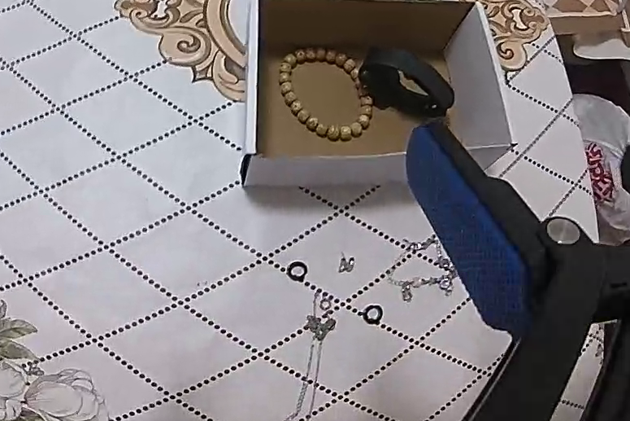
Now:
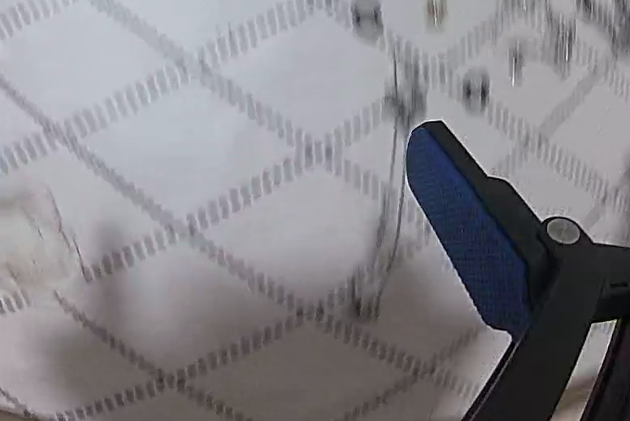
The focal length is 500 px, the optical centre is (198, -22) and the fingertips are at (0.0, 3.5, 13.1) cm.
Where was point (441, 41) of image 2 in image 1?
[348, 289]
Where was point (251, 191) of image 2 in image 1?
[218, 378]
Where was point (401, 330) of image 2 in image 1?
out of view
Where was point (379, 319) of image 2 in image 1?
out of view
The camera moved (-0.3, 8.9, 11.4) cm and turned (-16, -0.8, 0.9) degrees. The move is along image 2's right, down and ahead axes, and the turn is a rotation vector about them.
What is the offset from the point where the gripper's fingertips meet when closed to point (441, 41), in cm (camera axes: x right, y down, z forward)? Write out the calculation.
Match in image 1: (348, 289)
Lens distortion: too large to triangulate
Depth ≈ 20.7 cm
Right of the camera ≈ 11.0 cm
Down from the camera ≈ 2.8 cm
Offset = (right, down, depth) - fingertips = (11.0, 2.8, 20.7) - (0.0, 3.5, 13.1) = (11.0, -0.7, 7.6) cm
Between the fingers? no
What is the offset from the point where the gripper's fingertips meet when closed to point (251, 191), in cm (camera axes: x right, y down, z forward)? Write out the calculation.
Match in image 1: (218, 378)
Lens distortion: too large to triangulate
Depth ≈ 18.5 cm
Right of the camera ≈ 2.1 cm
Down from the camera ≈ 8.4 cm
Offset = (right, down, depth) - fingertips = (2.1, 8.4, 18.5) - (0.0, 3.5, 13.1) = (2.1, 4.9, 5.4) cm
Between the fingers? no
